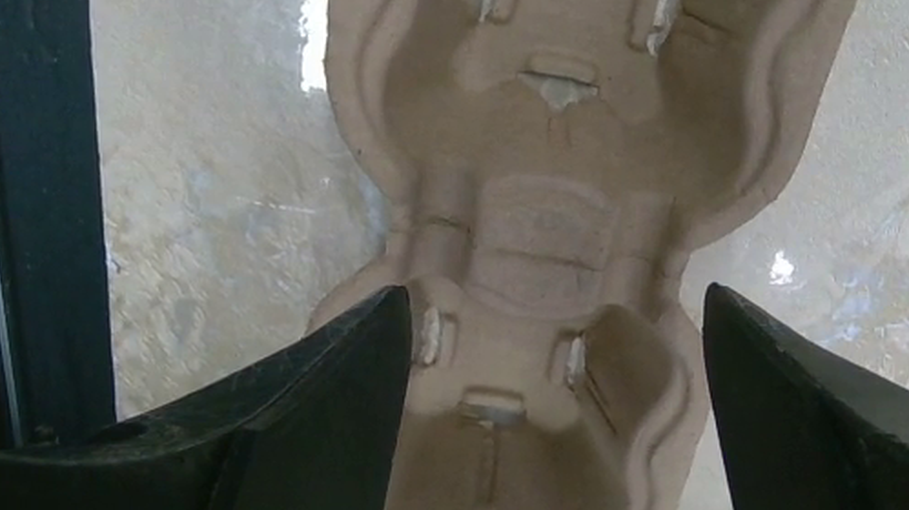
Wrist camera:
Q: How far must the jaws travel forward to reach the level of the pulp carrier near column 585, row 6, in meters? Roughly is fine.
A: Approx. 0.08 metres
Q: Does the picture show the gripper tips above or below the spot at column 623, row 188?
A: Below
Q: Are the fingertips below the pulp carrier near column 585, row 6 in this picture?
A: Yes
